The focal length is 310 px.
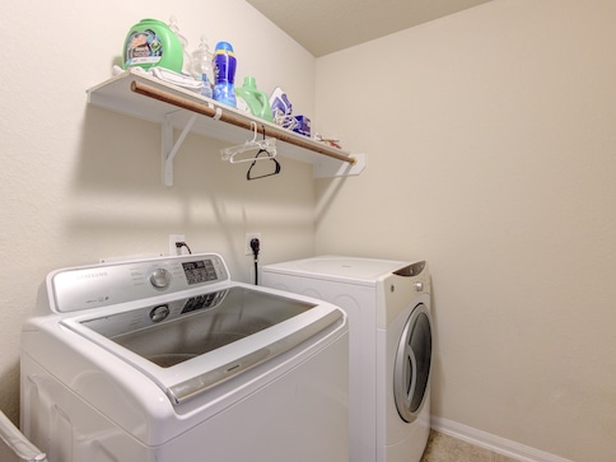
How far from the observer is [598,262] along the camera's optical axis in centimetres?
158

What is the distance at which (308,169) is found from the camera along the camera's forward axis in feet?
7.59

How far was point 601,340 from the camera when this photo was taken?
62.8 inches

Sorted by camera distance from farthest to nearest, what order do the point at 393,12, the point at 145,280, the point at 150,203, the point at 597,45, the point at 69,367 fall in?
the point at 393,12
the point at 597,45
the point at 150,203
the point at 145,280
the point at 69,367

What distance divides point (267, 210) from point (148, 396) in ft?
4.84

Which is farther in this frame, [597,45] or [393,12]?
[393,12]

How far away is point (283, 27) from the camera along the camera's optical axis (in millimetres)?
1981

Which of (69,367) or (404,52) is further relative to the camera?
(404,52)

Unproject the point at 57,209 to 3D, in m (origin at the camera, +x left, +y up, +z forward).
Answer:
(0.85, 0.08, 1.01)

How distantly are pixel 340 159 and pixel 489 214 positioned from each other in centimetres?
95

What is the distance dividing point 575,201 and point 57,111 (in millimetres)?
2303

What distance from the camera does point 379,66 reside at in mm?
2111

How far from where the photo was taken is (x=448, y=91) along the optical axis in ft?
6.20

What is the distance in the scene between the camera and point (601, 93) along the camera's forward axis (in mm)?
1551

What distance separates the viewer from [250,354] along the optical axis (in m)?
0.71

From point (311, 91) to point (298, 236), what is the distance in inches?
44.2

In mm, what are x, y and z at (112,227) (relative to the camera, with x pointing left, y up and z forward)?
(759, 18, 1169)

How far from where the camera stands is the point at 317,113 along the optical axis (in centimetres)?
239

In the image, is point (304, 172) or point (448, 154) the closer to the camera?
point (448, 154)

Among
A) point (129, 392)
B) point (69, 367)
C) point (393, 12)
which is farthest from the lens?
point (393, 12)

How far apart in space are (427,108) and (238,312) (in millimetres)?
1701

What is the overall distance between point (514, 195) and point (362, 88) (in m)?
1.20

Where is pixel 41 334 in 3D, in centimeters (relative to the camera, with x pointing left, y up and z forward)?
(68, -26, 77)
